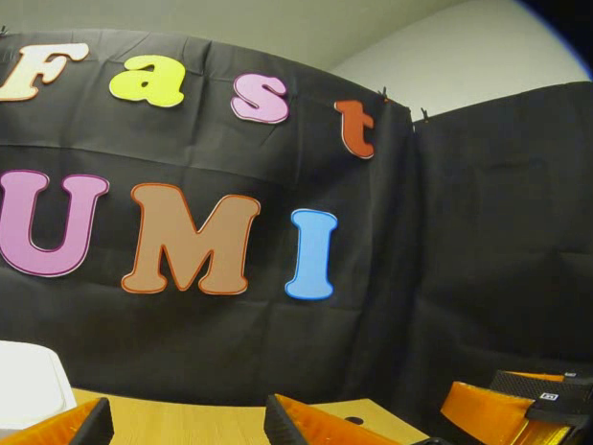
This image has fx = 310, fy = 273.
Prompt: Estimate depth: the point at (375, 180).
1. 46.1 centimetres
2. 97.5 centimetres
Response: 2

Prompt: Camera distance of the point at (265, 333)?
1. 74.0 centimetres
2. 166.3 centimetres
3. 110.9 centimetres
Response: 1

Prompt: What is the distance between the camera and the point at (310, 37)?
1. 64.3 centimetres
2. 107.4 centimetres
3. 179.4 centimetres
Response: 3

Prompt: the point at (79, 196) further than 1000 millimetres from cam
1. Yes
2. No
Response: 2

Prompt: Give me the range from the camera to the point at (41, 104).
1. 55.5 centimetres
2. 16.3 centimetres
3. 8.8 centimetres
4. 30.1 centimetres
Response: 1

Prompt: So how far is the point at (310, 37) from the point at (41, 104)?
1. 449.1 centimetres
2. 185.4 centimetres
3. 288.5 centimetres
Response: 2

